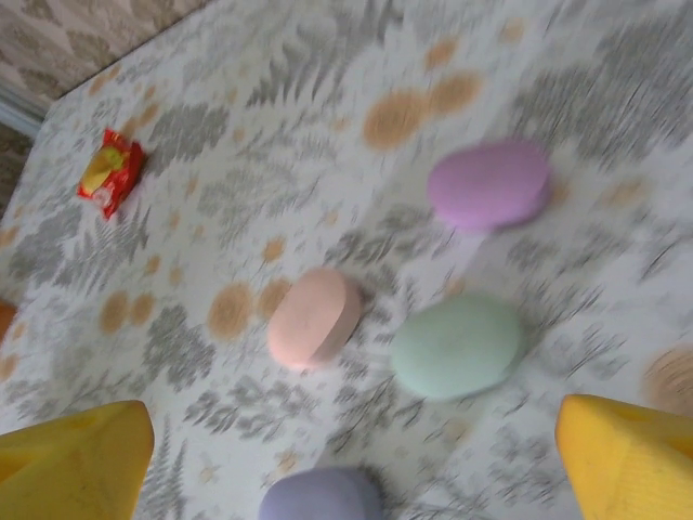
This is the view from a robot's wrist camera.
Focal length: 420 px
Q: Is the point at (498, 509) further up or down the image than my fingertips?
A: The point at (498, 509) is further down in the image.
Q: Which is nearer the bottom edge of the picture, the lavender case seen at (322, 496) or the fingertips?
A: The lavender case seen at (322, 496) is nearer the bottom of the picture than the fingertips.
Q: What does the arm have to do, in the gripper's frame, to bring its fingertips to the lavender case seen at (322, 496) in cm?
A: Roughly 1.3 cm to the left, 10.4 cm down and 5.6 cm forward.
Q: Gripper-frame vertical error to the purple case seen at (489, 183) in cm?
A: Approximately 2.0 cm up.
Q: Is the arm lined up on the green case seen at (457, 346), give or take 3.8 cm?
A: no
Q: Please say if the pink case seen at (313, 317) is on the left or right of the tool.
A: Pretty sure it's left.
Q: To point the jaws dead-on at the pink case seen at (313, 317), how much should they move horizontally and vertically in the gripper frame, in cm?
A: To line the gripper up with the pink case seen at (313, 317) in its own frame, it should move 1.9 cm to the left and 5.2 cm down.
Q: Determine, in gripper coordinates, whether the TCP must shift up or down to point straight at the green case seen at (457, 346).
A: For pointing at the green case seen at (457, 346), the required vertical shift in the tool frame is down.
